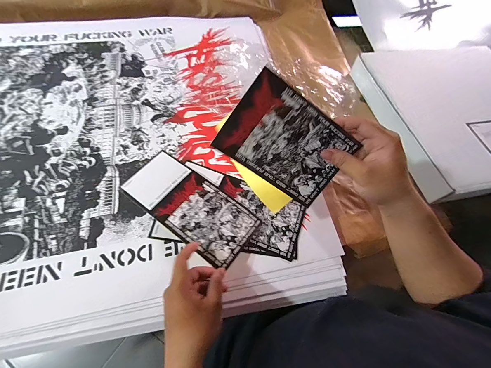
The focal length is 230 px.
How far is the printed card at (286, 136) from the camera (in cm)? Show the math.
Opposite edges: (237, 103), (334, 176)
Actual size ≈ 14.0 cm
Apparent size = √((334 - 237)² + (176 - 103)²) = 121 px
Distance = focal length × actual size / apparent size = 230 × 14.0 / 121 = 26.6 cm
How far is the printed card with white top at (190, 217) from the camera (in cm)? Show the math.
Opposite edges: (143, 166), (243, 248)
Actual size ≈ 20.6 cm
Apparent size = √((243 - 143)² + (248 - 166)²) = 129 px
Distance = focal length × actual size / apparent size = 230 × 20.6 / 129 = 36.7 cm
